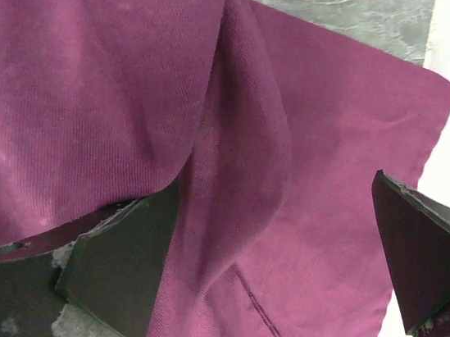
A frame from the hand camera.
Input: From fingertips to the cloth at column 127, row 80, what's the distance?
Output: 6.9 centimeters
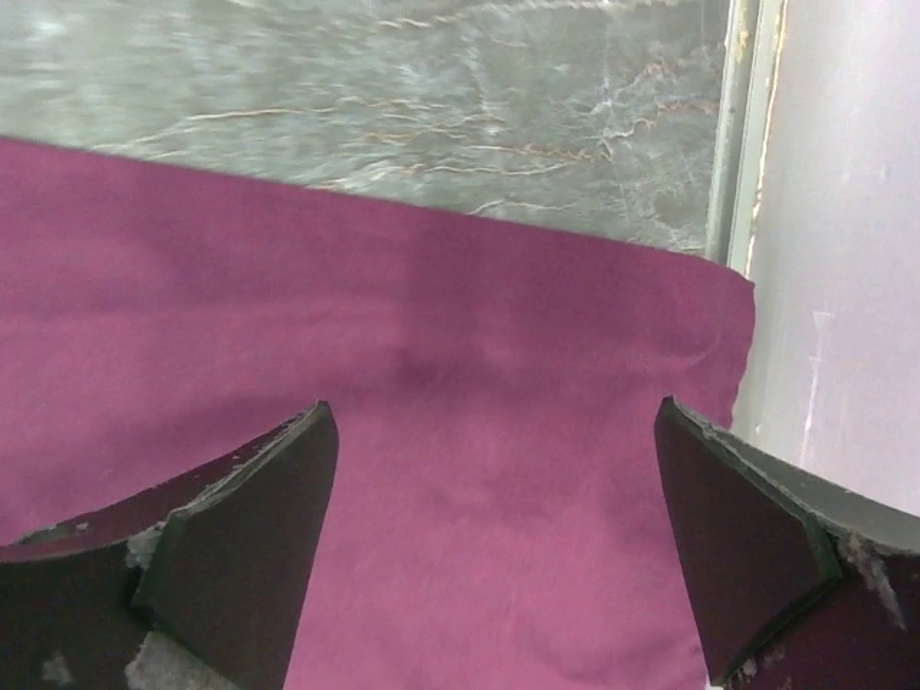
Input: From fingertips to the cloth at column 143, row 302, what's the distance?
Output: 11.0 centimeters
